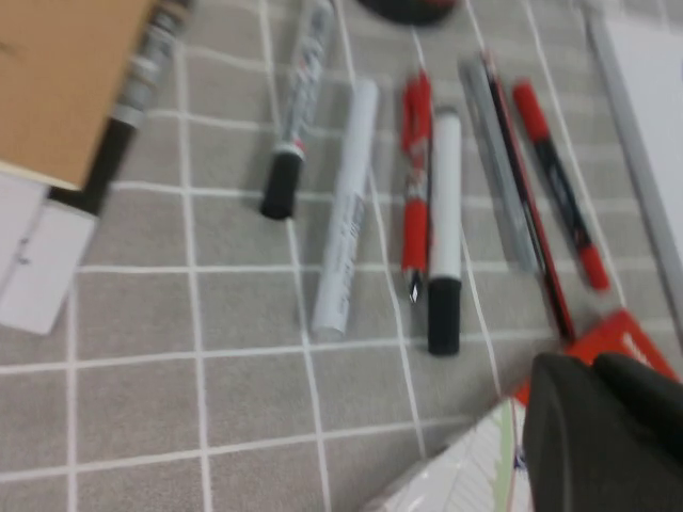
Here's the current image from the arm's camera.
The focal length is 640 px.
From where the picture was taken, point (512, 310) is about 34 cm away.
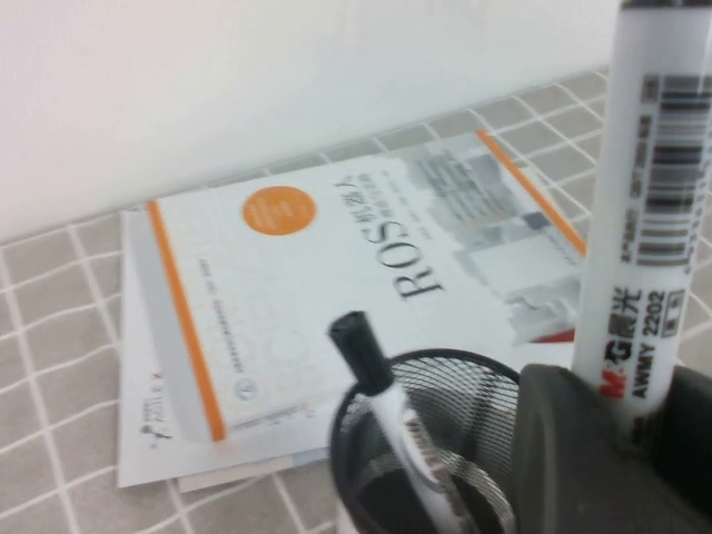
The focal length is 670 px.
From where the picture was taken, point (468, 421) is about 30 cm away.
